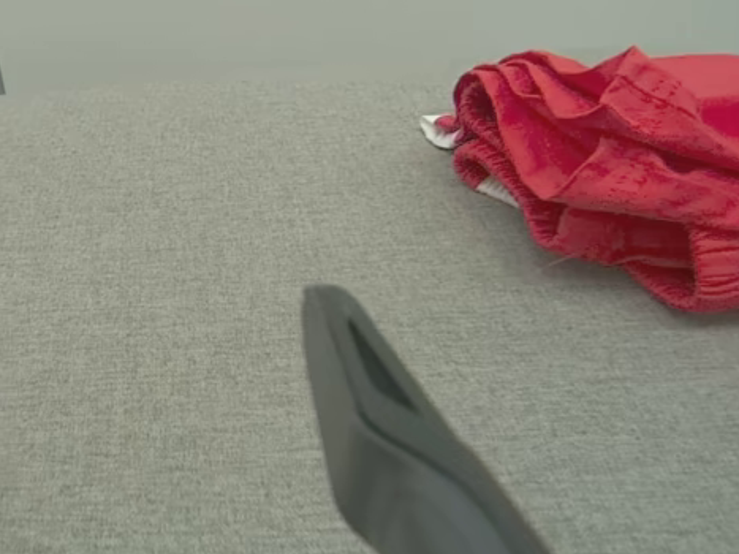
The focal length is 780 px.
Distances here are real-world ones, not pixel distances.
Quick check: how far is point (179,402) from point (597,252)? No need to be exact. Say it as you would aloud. One hundred forty-five millimetres
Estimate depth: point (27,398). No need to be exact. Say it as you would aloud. Two hundred twenty-one millimetres
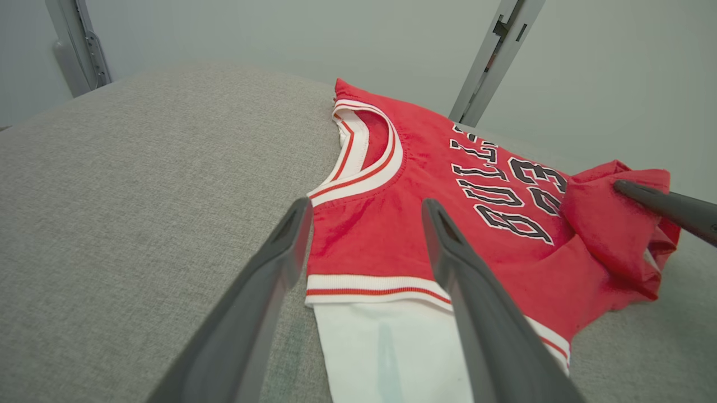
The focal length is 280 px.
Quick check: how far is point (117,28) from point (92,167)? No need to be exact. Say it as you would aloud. Seven hundred ninety-two millimetres
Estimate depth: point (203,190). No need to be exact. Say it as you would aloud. One hundred ninety-nine millimetres
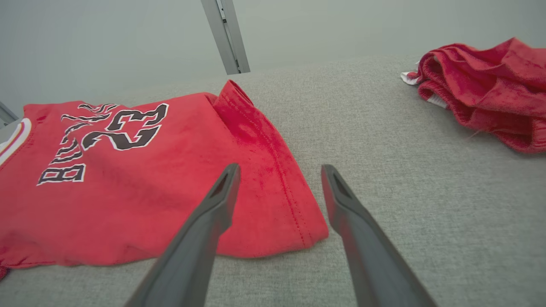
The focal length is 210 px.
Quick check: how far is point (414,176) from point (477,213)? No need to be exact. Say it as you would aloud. Forty-two millimetres
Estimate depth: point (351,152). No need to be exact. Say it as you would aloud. One hundred seventy-eight millimetres
